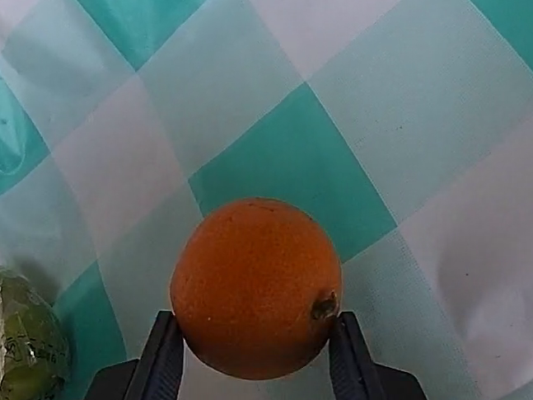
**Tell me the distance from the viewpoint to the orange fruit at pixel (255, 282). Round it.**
11 centimeters

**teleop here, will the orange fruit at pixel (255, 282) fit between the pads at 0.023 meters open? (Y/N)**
N

